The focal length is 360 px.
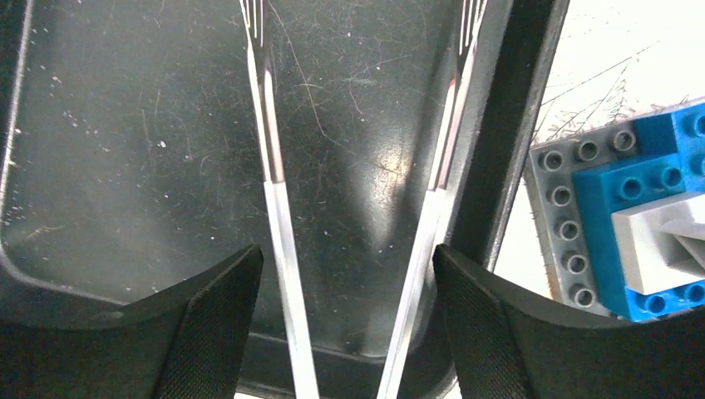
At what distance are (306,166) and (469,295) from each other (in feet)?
0.314

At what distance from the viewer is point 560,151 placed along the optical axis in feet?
0.510

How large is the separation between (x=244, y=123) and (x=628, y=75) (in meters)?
0.180

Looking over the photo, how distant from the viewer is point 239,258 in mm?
123

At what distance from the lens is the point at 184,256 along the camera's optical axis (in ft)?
0.560

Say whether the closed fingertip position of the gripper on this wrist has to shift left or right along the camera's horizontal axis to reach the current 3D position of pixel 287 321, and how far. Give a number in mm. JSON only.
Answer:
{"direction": "left", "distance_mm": 28}

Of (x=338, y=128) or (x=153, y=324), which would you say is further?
(x=338, y=128)

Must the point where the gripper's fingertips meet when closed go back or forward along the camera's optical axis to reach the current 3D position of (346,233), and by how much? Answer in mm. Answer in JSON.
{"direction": "forward", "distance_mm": 21}

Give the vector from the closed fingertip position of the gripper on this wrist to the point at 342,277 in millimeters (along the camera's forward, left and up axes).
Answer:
(22, 4, -17)

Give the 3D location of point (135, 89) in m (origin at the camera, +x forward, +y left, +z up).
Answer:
(0.164, 0.101, 0.053)

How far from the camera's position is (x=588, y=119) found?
0.544 feet

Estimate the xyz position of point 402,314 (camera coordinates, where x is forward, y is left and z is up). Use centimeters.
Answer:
(16.8, -2.3, -5.2)

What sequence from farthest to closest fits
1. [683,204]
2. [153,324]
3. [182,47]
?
[182,47] → [683,204] → [153,324]

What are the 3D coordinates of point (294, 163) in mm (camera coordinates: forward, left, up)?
(167, 28, 19)

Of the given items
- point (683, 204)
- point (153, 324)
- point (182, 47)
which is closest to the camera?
point (153, 324)

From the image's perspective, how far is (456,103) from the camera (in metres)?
0.165

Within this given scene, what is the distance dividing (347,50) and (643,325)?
0.498 feet

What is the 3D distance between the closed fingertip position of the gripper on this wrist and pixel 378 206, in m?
0.029

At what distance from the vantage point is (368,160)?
0.167m

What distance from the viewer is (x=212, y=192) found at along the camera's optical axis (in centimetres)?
16.8

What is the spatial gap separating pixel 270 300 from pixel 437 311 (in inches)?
3.17

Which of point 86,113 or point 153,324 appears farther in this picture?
point 86,113

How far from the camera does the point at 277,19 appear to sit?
161 millimetres

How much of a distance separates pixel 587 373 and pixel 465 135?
0.415ft

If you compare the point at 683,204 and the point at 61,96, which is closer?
the point at 683,204

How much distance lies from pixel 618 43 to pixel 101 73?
0.239m

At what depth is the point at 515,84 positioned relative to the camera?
15.1 cm
